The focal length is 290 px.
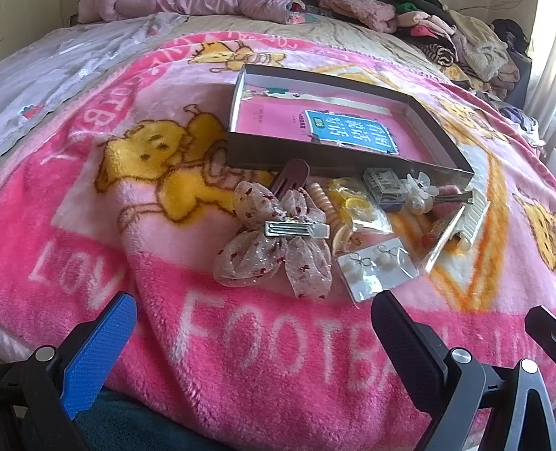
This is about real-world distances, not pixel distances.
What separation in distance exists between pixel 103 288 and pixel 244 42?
651 mm

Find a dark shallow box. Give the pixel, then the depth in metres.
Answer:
(341, 160), 0.276 metres

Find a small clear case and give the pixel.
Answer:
[385,190]

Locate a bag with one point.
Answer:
(359, 204)

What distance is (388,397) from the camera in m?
0.17

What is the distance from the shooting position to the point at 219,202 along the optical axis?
0.25 meters

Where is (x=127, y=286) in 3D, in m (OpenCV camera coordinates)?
(-0.110, 0.046, 0.187)

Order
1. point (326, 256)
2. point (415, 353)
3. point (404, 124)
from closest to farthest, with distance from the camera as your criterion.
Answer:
point (415, 353) < point (326, 256) < point (404, 124)

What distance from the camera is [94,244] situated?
205mm

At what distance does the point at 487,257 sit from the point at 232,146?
11.90 inches

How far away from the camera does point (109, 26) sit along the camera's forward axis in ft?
2.67

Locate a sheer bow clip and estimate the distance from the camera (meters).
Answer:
(276,241), 0.197 meters

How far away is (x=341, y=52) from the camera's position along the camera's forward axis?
706 mm

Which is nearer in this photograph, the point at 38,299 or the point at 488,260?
the point at 38,299

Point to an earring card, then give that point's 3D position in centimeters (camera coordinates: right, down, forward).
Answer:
(376, 267), at (7.8, 3.3, 21.8)

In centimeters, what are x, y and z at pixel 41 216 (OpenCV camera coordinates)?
(-22.9, -0.7, 20.9)

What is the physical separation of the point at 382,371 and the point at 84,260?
248 millimetres

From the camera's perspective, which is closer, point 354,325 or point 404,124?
point 354,325

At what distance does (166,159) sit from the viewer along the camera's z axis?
264mm

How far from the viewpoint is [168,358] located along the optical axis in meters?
0.16

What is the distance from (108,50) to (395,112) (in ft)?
2.32

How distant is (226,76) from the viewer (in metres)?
0.45
